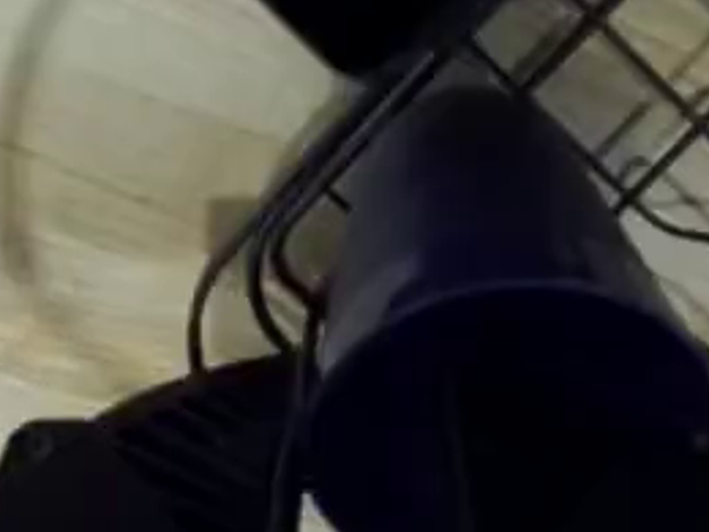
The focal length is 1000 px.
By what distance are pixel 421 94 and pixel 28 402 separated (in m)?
0.146

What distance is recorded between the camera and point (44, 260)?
28.5 cm

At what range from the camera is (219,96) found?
279 millimetres

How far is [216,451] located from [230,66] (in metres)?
0.148

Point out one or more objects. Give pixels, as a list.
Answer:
- dark navy cup [481,350]

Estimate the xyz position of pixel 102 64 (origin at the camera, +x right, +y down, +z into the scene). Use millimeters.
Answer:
(-69, -55, 274)

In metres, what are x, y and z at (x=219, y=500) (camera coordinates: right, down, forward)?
(-0.020, 0.034, 0.145)

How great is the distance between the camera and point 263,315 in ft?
0.947

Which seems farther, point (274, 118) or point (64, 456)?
point (274, 118)

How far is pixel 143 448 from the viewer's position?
0.509 ft

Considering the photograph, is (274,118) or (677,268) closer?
(274,118)

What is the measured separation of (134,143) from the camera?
0.917 ft

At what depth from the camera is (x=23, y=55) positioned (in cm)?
27.1

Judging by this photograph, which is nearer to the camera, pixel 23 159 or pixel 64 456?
pixel 64 456

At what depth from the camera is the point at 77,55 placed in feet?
0.894

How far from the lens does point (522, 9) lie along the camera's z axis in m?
0.280

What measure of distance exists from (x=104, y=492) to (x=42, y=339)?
15.6cm

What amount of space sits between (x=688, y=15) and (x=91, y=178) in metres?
0.175
